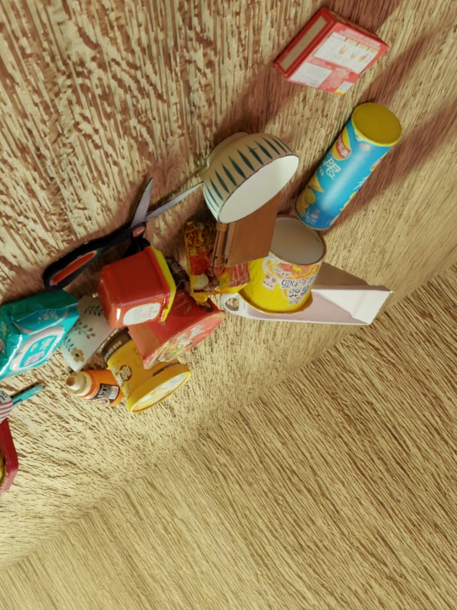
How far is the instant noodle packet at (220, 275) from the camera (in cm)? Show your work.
Opposite edges: (201, 222), (202, 303)
Actual size across the line of sight: about 11.1 cm
Size in the image = sqrt((202 - 201)^2 + (303 - 222)^2) = 81 px
Focal length: about 780 px
Distance = focal length * actual size / size in the image = 780 * 11.1 / 81 = 106.9 cm
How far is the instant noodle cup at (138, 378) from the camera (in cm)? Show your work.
Opposite edges: (119, 330), (164, 399)
Actual size across the line of sight: about 13.5 cm
Size in the image = sqrt((164 - 119)^2 + (399 - 330)^2) = 82 px
Distance = focal length * actual size / size in the image = 780 * 13.5 / 82 = 128.4 cm
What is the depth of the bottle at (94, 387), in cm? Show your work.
Opposite edges: (66, 379), (123, 394)
Actual size across the line of sight: about 10.1 cm
Size in the image = sqrt((123 - 66)^2 + (394 - 379)^2) = 59 px
Distance = focal length * actual size / size in the image = 780 * 10.1 / 59 = 133.5 cm
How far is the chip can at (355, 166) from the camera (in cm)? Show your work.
Opposite edges: (386, 107), (311, 227)
Actual size across the line of sight: about 20.4 cm
Size in the image = sqrt((386 - 311)^2 + (227 - 107)^2) = 142 px
Distance = focal length * actual size / size in the image = 780 * 20.4 / 142 = 112.1 cm
